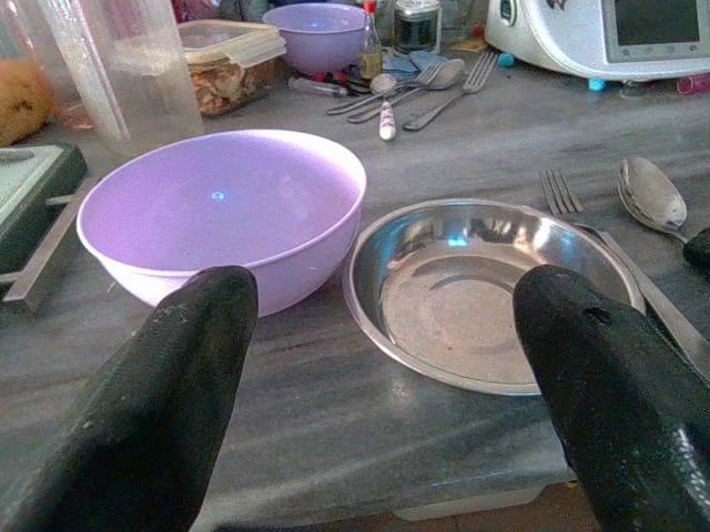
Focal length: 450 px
**Work out how far the point at [606, 222] is from the point at [241, 483]. Give it in millimetres.**
268 mm

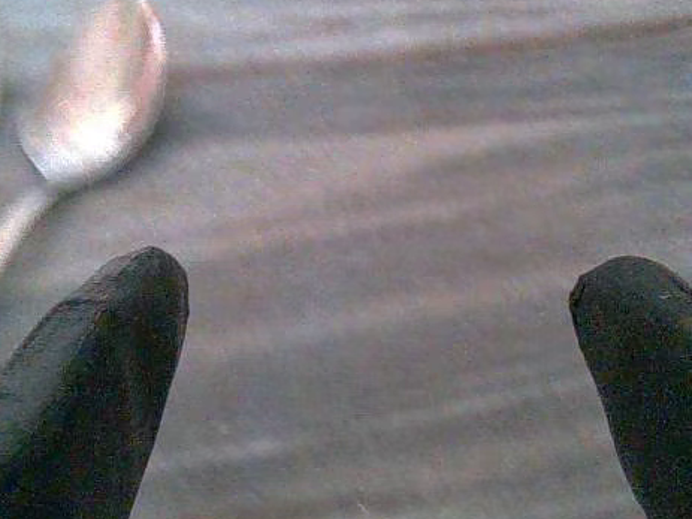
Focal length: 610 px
**Work out how far the point at [103, 144] is from the point at [655, 515]. Give it in millimetres.**
156 mm

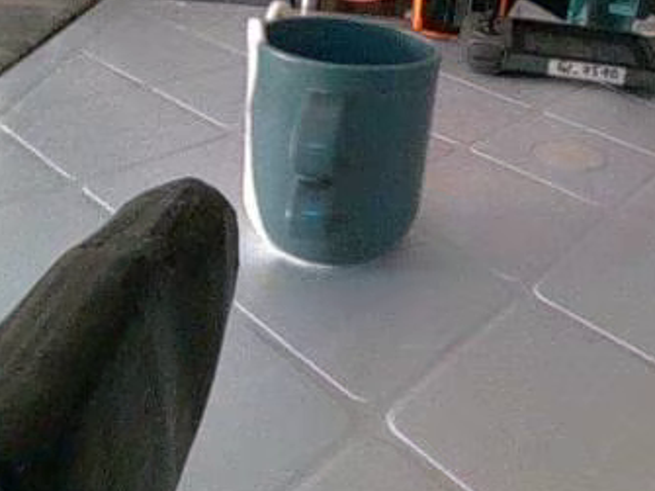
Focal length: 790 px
**Work out how far the point at [171, 200] is from the point at [579, 378]. Give it in millimetres.**
223 mm

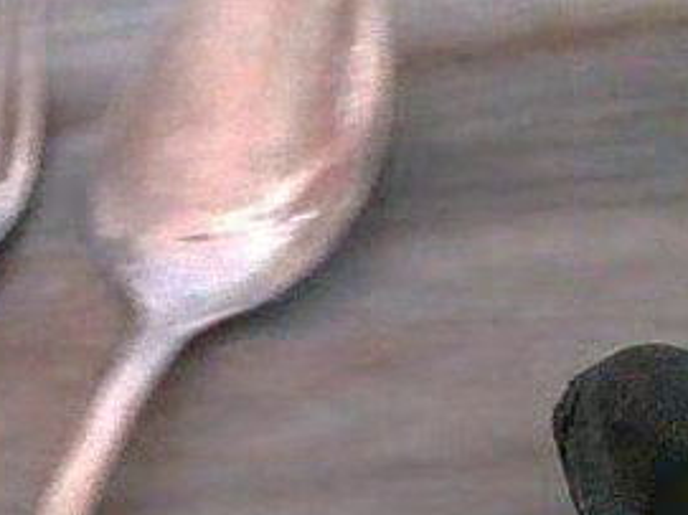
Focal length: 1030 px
**Work out how far the point at [397, 427] is from the point at [402, 414]. Give it in millimetres.**
2 mm

